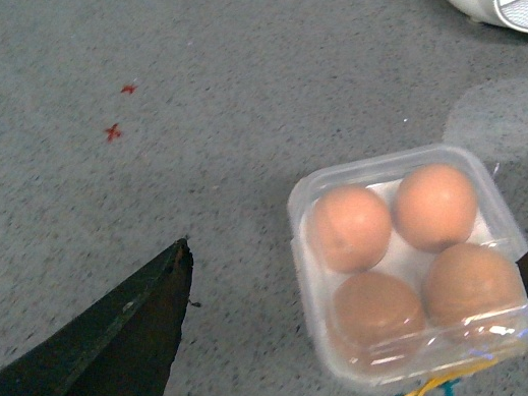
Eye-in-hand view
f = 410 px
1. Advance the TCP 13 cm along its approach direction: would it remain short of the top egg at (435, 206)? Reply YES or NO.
NO
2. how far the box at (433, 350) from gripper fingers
about 9.4 cm
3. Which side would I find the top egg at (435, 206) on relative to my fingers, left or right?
right
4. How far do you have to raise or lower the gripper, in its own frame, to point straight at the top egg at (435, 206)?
down: 4.3 cm
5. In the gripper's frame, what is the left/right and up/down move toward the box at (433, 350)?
right: 3.9 cm, down: 8.0 cm
